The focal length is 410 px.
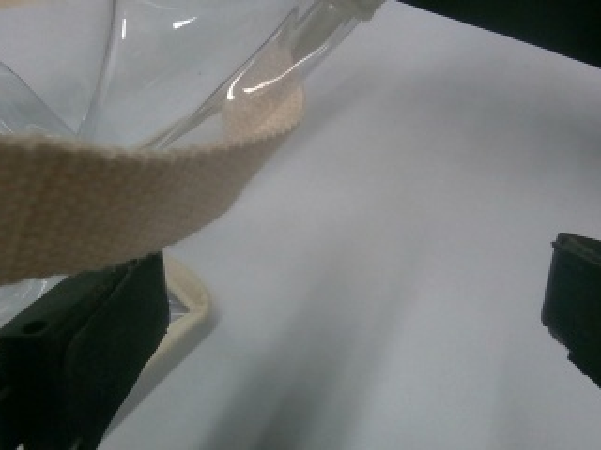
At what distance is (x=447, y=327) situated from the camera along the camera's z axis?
0.182 meters

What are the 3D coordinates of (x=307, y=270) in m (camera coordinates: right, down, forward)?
(0.003, 0.022, 0.193)

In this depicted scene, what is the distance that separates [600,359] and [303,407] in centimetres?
10.1

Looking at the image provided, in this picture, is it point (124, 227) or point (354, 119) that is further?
point (354, 119)

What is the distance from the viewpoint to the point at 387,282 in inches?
7.69

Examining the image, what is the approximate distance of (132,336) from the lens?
7.6 centimetres

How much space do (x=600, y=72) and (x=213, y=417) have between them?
0.564 metres

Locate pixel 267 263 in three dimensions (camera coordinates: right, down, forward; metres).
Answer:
(-0.015, 0.018, 0.193)

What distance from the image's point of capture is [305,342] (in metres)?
0.167

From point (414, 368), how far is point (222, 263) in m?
0.095

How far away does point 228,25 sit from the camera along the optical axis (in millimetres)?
390

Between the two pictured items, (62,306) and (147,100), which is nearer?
(62,306)

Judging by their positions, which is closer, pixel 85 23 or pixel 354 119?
pixel 354 119

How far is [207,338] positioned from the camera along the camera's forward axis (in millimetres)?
161

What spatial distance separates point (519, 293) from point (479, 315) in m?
0.031

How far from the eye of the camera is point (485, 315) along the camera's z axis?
189 mm

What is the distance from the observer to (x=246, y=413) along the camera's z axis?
143mm
